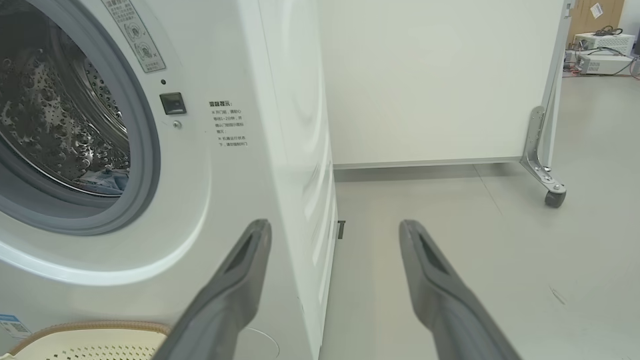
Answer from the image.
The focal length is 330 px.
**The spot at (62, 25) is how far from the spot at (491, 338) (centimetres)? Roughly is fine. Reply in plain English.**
~42 cm

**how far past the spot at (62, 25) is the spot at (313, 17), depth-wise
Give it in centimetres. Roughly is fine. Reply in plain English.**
32 cm.

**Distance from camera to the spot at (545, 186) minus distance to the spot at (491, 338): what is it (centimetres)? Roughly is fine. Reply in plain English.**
by 85 cm

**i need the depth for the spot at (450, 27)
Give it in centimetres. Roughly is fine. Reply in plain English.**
Maybe 89 cm.

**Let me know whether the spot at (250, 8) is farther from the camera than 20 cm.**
yep

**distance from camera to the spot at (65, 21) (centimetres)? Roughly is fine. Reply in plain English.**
About 32 cm.

